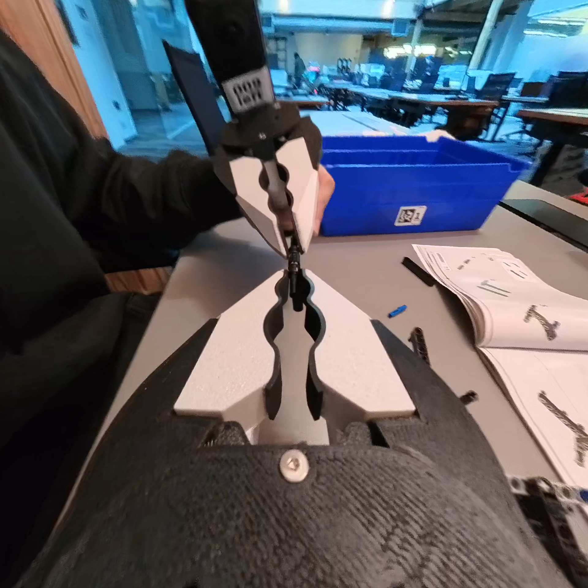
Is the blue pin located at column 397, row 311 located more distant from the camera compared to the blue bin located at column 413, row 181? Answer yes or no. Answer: no
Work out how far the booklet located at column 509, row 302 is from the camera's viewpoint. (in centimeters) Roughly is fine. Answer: 23 cm
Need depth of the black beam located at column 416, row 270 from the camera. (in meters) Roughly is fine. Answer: 0.31 m
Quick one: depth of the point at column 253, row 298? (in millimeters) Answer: 106 mm
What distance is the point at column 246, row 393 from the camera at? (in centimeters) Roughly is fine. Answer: 7 cm
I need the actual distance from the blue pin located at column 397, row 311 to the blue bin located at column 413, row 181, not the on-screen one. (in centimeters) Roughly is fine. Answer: 19 cm
